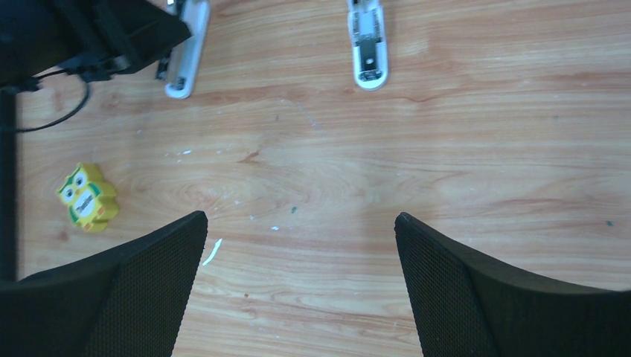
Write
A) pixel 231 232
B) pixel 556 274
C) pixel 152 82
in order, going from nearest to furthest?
pixel 556 274
pixel 231 232
pixel 152 82

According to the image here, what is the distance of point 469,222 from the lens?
0.248 meters

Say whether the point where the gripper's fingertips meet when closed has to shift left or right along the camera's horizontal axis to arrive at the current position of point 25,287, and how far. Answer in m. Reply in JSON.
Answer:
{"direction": "left", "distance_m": 0.047}

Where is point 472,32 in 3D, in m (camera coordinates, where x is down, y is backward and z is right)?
(-0.117, -0.257, 0.129)

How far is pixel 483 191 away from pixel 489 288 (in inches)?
7.83

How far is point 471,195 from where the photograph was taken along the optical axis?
0.249 m

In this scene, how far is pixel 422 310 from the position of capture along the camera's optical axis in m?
0.113

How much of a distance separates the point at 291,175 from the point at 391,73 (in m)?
0.126

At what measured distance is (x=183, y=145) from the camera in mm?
335

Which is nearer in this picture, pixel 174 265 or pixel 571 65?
pixel 174 265

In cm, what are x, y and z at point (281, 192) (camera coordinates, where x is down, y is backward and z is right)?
(1.4, -29.8, -2.9)

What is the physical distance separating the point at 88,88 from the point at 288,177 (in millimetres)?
246

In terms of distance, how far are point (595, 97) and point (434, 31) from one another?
0.126 m

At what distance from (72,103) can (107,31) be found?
0.707 feet

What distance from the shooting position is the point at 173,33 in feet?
0.949

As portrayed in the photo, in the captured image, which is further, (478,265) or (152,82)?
(152,82)

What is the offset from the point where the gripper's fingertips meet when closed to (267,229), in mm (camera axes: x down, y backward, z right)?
(30, -150, -36)

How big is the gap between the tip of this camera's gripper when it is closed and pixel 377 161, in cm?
14.2

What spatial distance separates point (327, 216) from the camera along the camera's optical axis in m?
0.283

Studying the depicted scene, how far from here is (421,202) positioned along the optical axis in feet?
0.852

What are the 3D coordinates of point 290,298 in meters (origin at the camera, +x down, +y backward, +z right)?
(0.110, -0.288, -0.020)

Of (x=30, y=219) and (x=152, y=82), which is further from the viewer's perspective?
(x=30, y=219)

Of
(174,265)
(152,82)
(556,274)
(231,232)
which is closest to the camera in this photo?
(174,265)

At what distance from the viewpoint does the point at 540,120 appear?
23.8cm

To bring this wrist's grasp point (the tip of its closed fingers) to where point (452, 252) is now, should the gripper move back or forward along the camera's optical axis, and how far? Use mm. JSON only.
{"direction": "back", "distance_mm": 54}

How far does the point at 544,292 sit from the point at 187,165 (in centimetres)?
32.6

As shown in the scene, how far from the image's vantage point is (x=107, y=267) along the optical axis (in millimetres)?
82
